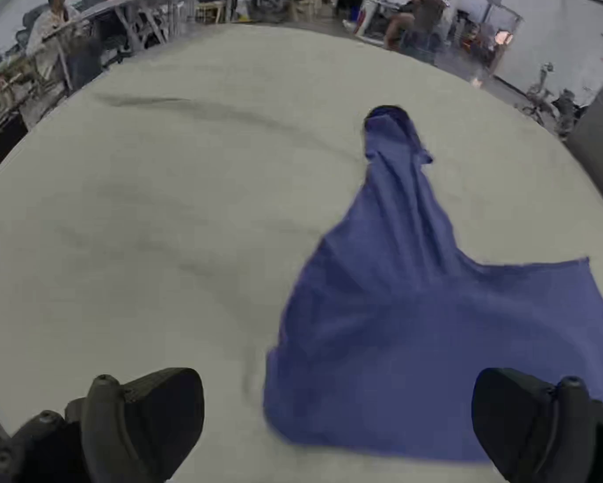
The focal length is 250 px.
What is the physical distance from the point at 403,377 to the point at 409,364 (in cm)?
1.2

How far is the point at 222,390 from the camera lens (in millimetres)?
159

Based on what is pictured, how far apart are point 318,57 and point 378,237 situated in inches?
25.20

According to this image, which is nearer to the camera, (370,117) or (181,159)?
(181,159)

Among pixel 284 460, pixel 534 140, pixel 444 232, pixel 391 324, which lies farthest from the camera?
pixel 534 140

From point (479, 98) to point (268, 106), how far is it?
837 millimetres

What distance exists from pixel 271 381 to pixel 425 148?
1.290 feet

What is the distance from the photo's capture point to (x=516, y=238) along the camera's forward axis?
10.80 inches

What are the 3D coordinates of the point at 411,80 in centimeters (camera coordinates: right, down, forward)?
(31.0, -48.8, 60.2)

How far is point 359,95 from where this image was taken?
1.494 ft

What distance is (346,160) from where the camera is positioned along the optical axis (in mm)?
316

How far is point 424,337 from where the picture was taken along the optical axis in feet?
0.608

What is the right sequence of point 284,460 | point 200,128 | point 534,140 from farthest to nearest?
point 534,140 > point 200,128 > point 284,460

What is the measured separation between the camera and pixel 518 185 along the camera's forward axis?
1.181 ft

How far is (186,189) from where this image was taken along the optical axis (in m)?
0.264

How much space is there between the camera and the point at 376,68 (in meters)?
0.619

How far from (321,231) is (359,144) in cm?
17.6

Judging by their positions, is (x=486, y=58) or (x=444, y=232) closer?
(x=444, y=232)

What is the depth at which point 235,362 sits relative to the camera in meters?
0.172

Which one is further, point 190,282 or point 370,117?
point 370,117

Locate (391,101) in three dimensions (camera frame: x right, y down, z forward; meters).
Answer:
(0.185, -0.308, 0.466)

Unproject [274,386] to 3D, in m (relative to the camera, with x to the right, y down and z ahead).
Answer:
(-0.023, 0.106, 0.165)

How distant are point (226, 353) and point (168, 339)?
5.1cm
